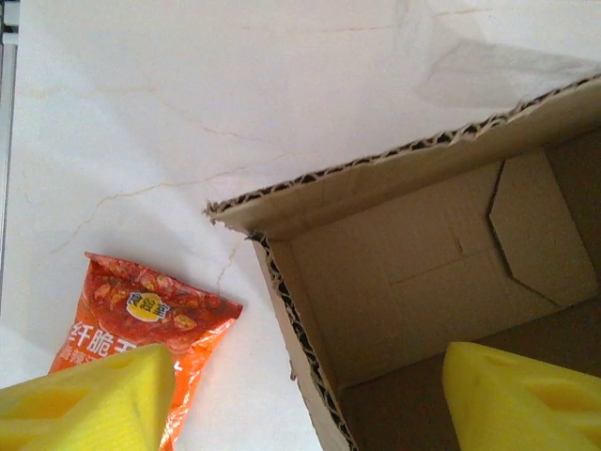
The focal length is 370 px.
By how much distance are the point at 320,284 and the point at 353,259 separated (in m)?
0.033

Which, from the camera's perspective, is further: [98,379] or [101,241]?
[101,241]

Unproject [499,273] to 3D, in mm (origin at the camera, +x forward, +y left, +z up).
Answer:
(295, -159, -39)

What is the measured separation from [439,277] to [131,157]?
0.278 meters

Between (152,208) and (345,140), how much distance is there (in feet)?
0.573

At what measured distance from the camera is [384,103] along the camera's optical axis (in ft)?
1.026

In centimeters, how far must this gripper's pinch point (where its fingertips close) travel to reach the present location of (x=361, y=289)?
21.3

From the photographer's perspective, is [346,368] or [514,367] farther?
[346,368]

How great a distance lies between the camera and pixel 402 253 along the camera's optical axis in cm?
30.0

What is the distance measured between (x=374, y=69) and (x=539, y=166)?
157mm

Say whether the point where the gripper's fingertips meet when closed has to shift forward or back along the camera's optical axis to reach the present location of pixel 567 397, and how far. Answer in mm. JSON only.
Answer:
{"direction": "back", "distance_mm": 23}

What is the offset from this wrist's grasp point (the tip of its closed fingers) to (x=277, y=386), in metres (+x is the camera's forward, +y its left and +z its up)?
(0.216, 0.021, -0.101)

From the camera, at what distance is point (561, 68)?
308mm

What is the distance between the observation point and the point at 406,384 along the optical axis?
26.8 centimetres

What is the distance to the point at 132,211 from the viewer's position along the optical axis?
1.041 ft

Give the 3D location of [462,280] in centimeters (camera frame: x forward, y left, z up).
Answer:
(29.6, -13.0, -4.5)

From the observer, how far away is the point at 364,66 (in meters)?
0.314

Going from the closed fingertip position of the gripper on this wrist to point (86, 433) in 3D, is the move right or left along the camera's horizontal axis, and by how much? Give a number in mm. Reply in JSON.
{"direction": "left", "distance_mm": 37}

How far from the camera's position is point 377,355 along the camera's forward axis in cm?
29.8

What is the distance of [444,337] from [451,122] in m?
0.178

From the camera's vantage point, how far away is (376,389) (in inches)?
10.98

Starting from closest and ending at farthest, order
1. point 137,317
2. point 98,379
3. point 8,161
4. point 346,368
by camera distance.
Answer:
point 98,379 < point 137,317 < point 346,368 < point 8,161

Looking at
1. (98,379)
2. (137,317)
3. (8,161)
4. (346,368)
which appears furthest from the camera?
(8,161)

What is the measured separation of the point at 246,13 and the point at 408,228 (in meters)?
0.231

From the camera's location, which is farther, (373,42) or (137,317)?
(373,42)

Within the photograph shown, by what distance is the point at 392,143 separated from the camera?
1.022 ft

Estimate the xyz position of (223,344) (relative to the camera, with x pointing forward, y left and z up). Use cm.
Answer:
(31.1, 6.5, -10.1)
